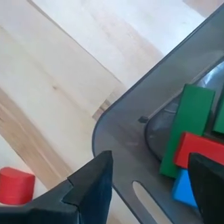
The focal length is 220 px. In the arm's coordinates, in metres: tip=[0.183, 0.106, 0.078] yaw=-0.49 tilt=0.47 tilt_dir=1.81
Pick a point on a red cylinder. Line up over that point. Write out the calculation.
Red cylinder: at (16, 185)
Where the gripper would land: (170, 146)
Error right in the image ~ -0.151 m
Error up in the image ~ -0.046 m
Image right, in the arm's axes = (cos(yaw), sin(yaw)) = (cos(-0.49), sin(-0.49)) = (0.882, -0.471)
Image up, in the arm's axes = (-sin(yaw), cos(yaw)) = (0.471, 0.882)
Move = error right * image right + error up * image up = -0.151 * (0.882, -0.471) + (-0.046) * (0.471, 0.882) = (-0.155, 0.031) m
Target = tip + move = (0.183, 0.106) + (-0.155, 0.031) = (0.028, 0.137) m
Length of the move = sqrt((-0.155)**2 + 0.031**2) = 0.158 m
Lined up to begin with (within 0.02 m)? 0.158 >= 0.02, so no
